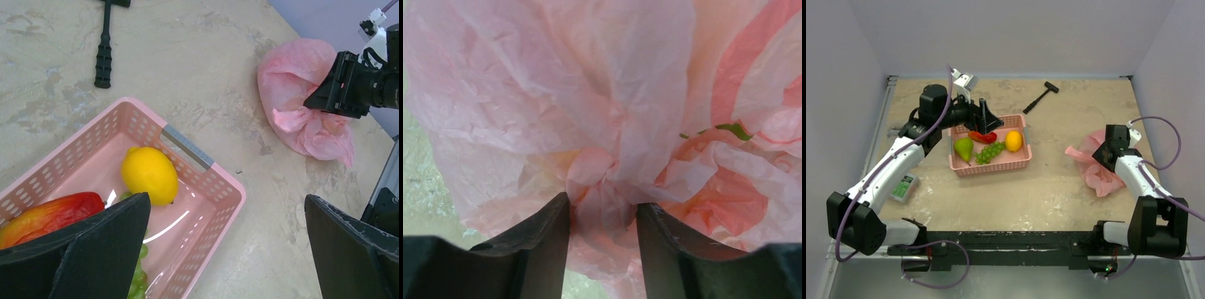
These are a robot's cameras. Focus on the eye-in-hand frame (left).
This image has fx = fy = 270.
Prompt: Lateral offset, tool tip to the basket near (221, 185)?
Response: 1.8 cm left

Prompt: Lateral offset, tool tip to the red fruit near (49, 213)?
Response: 19.8 cm left

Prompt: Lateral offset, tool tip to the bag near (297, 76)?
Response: 12.1 cm right

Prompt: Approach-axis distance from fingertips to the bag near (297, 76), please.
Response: About 38.8 cm

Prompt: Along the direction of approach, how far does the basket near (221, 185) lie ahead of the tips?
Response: About 14.2 cm

